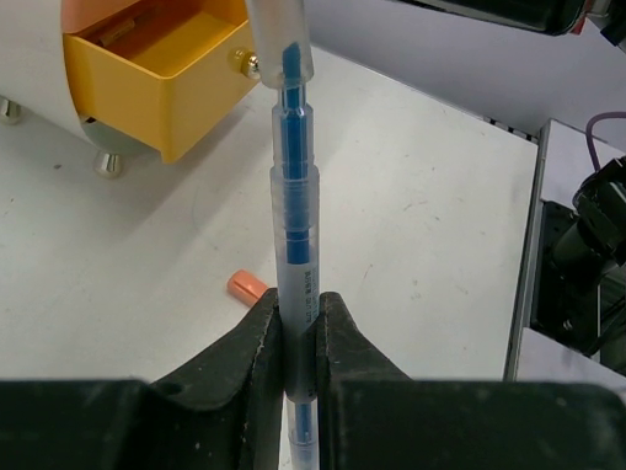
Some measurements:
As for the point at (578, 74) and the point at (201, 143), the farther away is the point at (578, 74).
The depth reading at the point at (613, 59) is 64.7 cm.
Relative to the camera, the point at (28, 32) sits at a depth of 35.1 cm.
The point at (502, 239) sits 55.9 cm from the camera.
